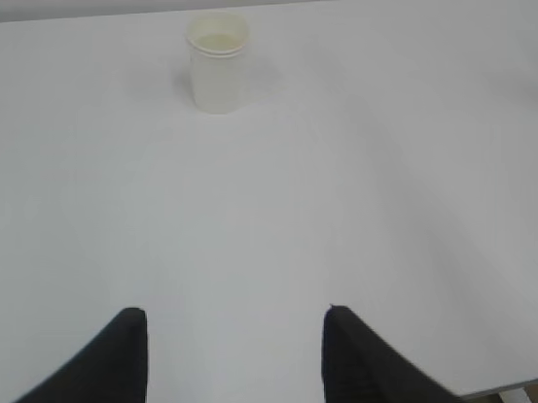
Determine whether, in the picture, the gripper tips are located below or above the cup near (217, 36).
below
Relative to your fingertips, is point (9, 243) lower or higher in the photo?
higher
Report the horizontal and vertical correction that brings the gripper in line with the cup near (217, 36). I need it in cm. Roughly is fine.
left by 1, up by 7
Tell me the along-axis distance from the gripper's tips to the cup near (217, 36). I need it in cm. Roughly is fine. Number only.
44
